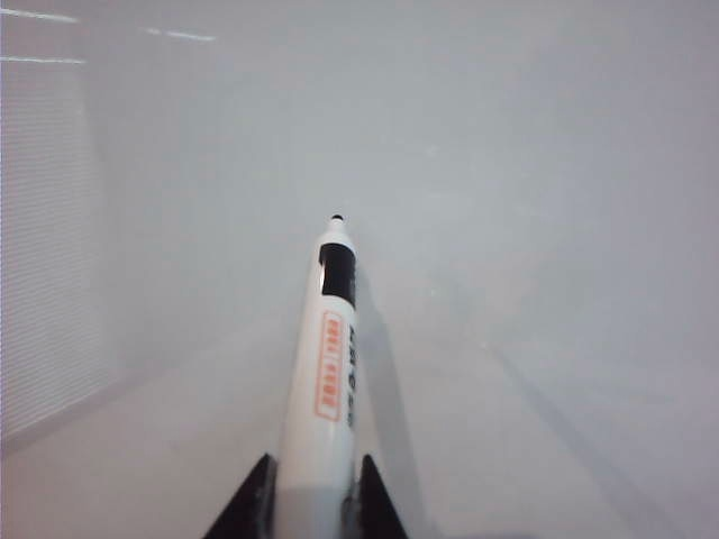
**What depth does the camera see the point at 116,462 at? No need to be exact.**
Its depth is about 40 centimetres.

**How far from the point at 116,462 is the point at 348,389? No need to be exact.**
About 37 centimetres, straight-line.

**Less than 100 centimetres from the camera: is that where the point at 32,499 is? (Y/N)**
Y

